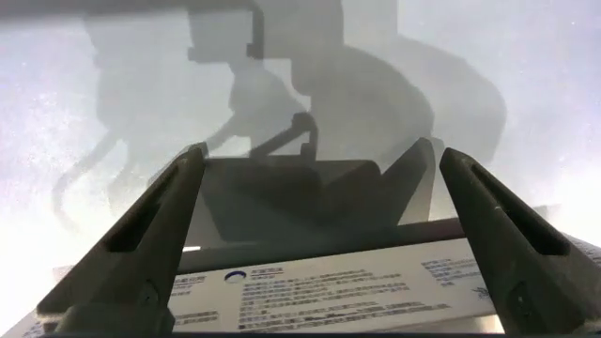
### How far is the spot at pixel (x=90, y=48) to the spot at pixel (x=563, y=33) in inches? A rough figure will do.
8 inches

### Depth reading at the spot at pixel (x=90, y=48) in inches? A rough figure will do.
5 inches

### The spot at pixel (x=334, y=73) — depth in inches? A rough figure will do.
5 inches

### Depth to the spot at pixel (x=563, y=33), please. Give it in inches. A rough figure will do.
5 inches

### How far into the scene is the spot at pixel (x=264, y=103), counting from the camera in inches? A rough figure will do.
5 inches

